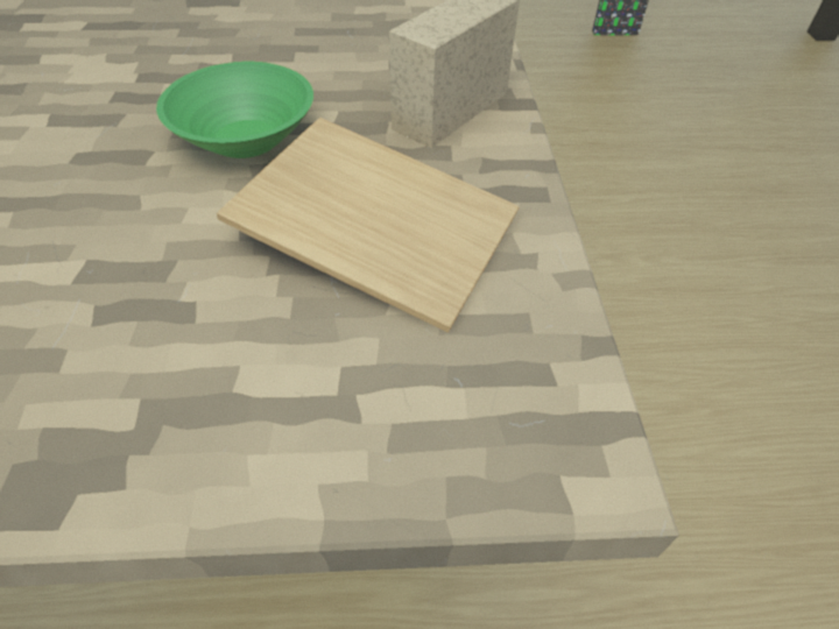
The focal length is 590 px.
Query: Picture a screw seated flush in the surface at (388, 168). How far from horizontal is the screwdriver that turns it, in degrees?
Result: ~81 deg
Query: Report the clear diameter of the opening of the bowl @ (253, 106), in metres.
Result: ~0.090 meters
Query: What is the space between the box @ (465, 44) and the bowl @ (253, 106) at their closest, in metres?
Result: ~0.050 meters
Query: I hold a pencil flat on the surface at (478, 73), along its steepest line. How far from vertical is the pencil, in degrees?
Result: ~0 deg
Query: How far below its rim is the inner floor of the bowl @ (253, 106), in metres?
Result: ~0.028 meters
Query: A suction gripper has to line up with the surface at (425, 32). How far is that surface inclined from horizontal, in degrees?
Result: ~0 deg
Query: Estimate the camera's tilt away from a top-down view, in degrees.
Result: ~40 deg
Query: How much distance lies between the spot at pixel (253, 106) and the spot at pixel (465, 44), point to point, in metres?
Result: ~0.153 meters
